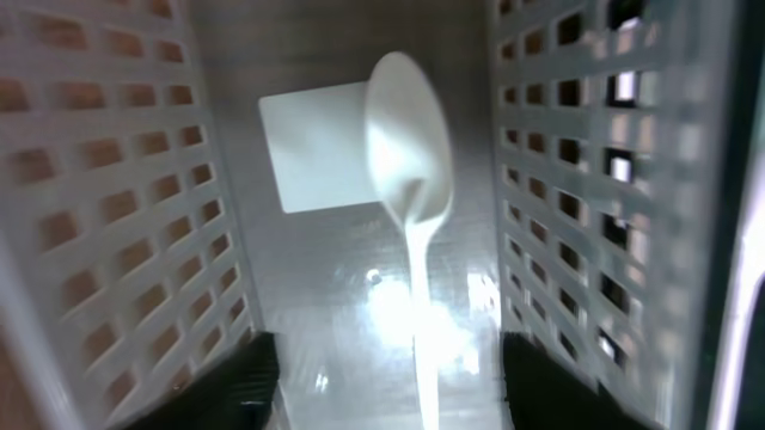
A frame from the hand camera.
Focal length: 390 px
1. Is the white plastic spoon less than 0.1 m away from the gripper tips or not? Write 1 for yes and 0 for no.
1
